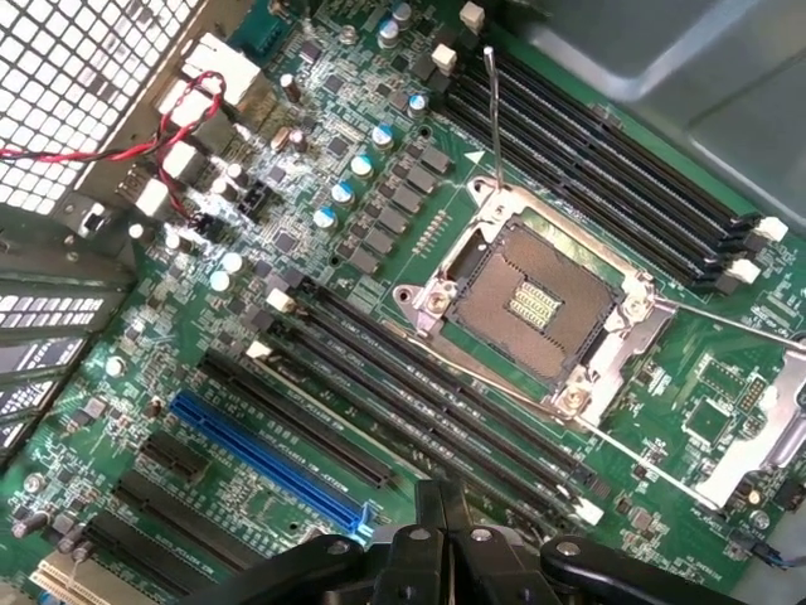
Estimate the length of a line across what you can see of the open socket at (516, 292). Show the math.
Real size ≈ 8.7 cm
Endpoints: (452, 248), (623, 366)
Apparent size = √((623 - 452)² + (366 - 248)²) = 208 px
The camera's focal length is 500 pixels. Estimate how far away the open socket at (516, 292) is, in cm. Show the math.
Depth = focal length × real size / apparent size = 500 × 8.7 / 208 = 20.9 cm
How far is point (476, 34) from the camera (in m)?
0.200
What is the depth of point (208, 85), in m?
0.182
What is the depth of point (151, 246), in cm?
21.0
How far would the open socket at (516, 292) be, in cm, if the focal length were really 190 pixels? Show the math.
Depth = focal length × real size / apparent size = 190 × 8.7 / 208 = 7.9 cm
